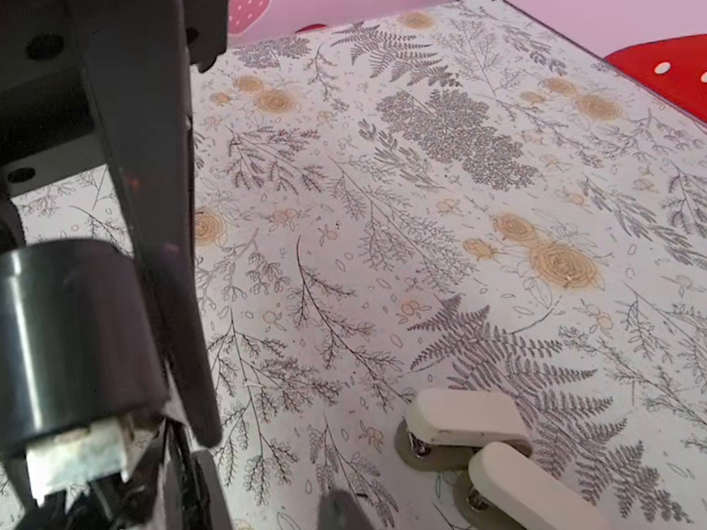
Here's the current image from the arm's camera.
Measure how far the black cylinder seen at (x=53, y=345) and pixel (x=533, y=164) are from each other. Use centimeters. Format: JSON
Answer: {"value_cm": 52.8}
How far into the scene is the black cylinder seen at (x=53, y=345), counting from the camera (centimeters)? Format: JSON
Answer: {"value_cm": 7.1}
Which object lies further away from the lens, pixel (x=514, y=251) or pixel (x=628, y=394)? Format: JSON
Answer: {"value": "pixel (x=514, y=251)"}
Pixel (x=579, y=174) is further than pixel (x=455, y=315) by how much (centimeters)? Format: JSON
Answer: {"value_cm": 12.4}
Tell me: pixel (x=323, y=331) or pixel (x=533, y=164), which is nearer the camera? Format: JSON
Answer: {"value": "pixel (x=323, y=331)"}
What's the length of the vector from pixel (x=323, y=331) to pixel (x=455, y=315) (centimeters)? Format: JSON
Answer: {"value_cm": 8.9}
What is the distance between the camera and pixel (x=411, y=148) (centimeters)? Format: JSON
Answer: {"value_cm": 55.0}
